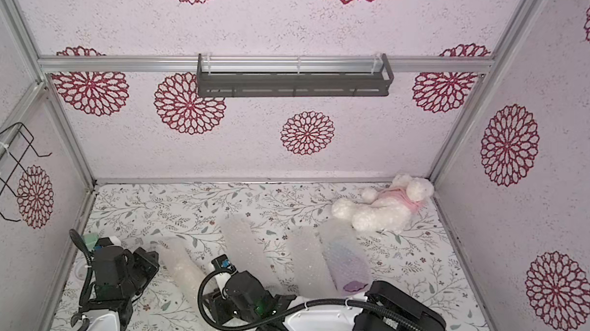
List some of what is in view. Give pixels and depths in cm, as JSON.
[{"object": "bubble wrapped purple vase", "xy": [347, 260], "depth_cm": 93.0}, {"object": "white pink plush toy", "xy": [383, 211], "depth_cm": 101.0}]
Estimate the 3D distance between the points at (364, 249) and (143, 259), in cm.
63.5
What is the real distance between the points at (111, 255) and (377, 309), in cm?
48.3
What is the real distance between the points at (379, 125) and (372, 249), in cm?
38.5
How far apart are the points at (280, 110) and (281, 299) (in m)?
0.601
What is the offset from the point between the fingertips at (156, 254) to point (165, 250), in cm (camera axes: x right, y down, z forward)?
0.0, -0.1, 9.4
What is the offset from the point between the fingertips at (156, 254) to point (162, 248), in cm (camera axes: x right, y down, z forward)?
-0.9, -0.7, 9.9
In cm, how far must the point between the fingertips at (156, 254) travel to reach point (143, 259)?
11.2
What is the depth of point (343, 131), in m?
1.143
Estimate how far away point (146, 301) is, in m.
0.960
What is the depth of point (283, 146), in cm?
118.8
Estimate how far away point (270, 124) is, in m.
1.120
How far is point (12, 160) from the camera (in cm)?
81.6
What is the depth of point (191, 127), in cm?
112.1
